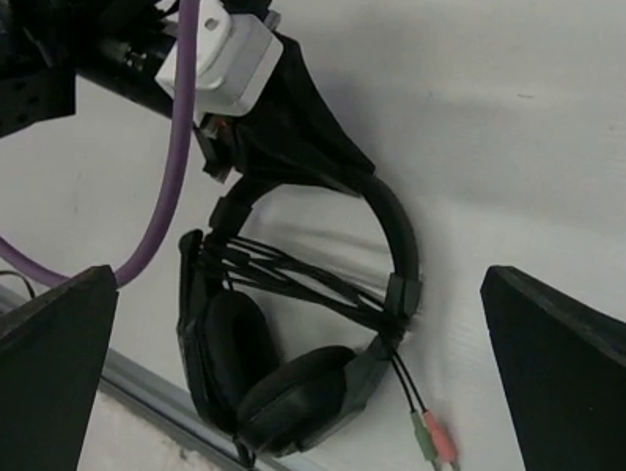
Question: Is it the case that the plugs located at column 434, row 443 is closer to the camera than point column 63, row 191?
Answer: yes

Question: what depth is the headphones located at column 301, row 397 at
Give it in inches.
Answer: 14.9 inches, roughly.

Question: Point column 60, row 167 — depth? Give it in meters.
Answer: Its depth is about 0.649 meters.

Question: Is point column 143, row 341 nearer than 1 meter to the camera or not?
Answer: yes

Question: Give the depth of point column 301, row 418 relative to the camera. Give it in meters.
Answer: Roughly 0.381 meters from the viewpoint.

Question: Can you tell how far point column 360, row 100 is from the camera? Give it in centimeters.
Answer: It's roughly 42.8 centimeters from the lens.

